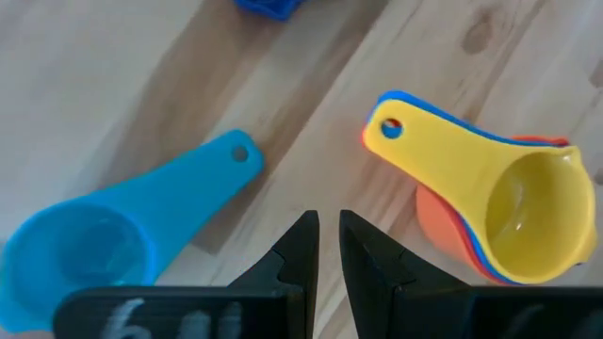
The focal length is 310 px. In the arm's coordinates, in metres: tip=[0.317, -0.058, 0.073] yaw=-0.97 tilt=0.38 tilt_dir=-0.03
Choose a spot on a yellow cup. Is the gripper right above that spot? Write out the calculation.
Yellow cup: pixel (532, 245)
Where the gripper would land: (289, 196)
Error right in the picture ~ 0.140 m
Error up in the picture ~ -0.029 m
Picture right, in the arm's axes = (cos(yaw), sin(yaw)) = (cos(-0.97), sin(-0.97)) = (0.565, -0.825)
Picture up, in the arm's axes = (-sin(yaw), cos(yaw)) = (0.825, 0.565)
Move = error right * picture right + error up * picture up = 0.140 * (0.565, -0.825) + (-0.029) * (0.825, 0.565) = (0.055, -0.132) m
New position = tip + move = (0.317, -0.058) + (0.055, -0.132) = (0.372, -0.190) m
Length of the move = sqrt(0.055**2 + (-0.132)**2) = 0.143 m
Lined up (within 0.02 m)? 0.143 >= 0.02, so no
